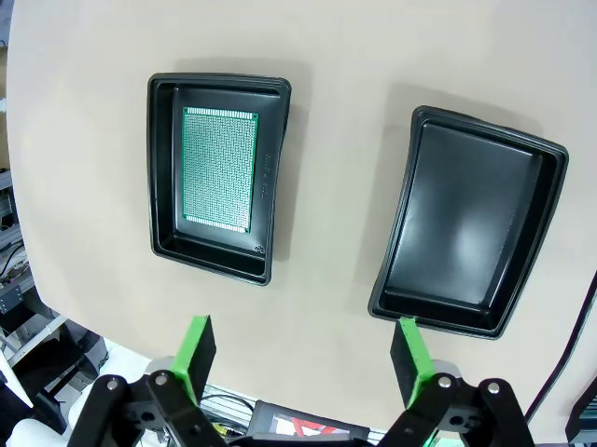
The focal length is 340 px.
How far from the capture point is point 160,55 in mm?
285

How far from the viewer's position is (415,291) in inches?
12.28

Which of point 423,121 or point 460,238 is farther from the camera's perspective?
point 460,238

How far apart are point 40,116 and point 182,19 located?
0.27 metres

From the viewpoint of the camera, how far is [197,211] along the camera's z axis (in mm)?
342

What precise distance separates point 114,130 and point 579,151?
0.48 metres

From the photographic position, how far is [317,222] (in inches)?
12.28

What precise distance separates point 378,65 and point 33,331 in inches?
113.62

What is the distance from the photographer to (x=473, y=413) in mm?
85

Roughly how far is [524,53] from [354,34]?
148 millimetres

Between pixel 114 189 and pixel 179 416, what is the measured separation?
1.172ft

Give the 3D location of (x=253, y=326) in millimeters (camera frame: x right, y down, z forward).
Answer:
(-53, 111, 383)

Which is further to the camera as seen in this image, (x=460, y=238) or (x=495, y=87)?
(x=460, y=238)

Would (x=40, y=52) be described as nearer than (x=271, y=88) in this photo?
No

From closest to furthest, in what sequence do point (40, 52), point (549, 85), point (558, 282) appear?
point (549, 85)
point (558, 282)
point (40, 52)

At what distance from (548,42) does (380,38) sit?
0.15 metres

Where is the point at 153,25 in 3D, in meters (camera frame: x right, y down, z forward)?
(-0.148, -0.212, 0.273)

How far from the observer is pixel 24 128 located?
37.2 cm

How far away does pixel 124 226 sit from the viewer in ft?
1.24

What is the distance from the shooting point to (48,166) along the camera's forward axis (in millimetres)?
382

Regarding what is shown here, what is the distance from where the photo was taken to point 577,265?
25.4 centimetres

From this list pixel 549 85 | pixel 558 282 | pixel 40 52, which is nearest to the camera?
pixel 549 85

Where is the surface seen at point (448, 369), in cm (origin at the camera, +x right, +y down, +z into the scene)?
(5.3, 4.8, 10.3)
